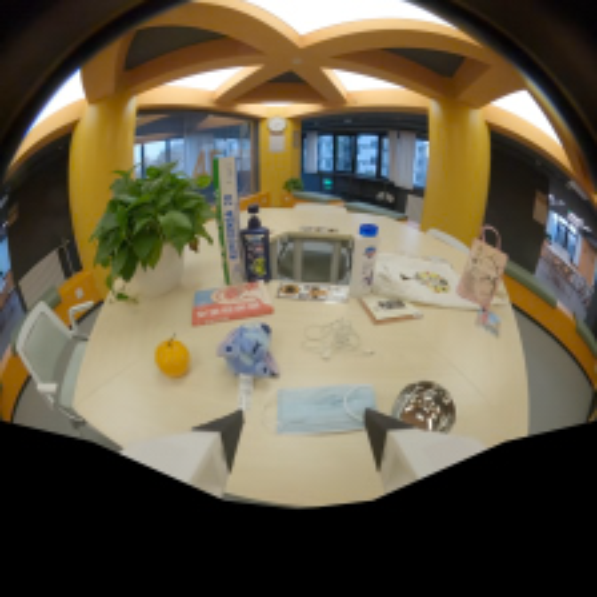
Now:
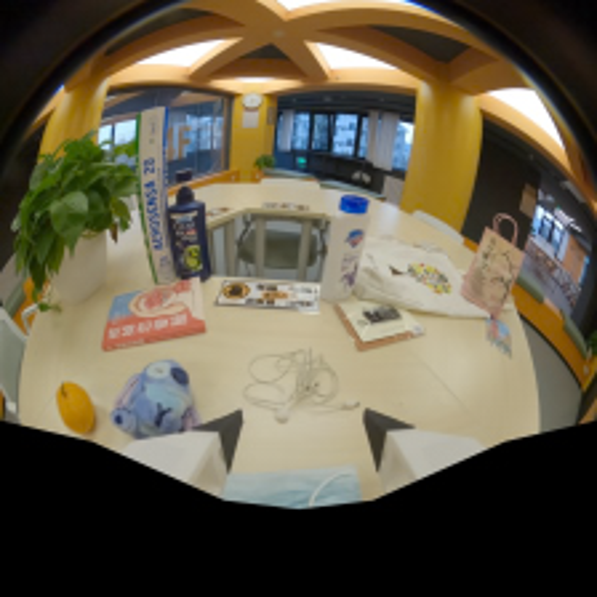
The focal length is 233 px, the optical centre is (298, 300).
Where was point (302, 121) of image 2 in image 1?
[326, 142]
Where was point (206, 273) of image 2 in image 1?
[268, 277]
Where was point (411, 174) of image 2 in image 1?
[429, 192]
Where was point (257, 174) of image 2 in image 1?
[286, 197]
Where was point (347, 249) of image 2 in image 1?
[365, 260]
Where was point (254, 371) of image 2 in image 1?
[307, 334]
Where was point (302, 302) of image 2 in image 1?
[336, 297]
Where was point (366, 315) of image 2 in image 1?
[380, 305]
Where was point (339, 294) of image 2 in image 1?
[361, 291]
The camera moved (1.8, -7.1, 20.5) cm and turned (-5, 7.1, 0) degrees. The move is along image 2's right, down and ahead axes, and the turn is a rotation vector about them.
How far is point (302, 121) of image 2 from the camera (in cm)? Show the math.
In image 1: (326, 142)
Lens distortion: too large to triangulate
Depth by eye ≈ 464.3 cm
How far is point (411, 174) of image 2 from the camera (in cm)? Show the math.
In image 1: (429, 192)
Lens distortion: too large to triangulate
Depth by eye ≈ 209.4 cm
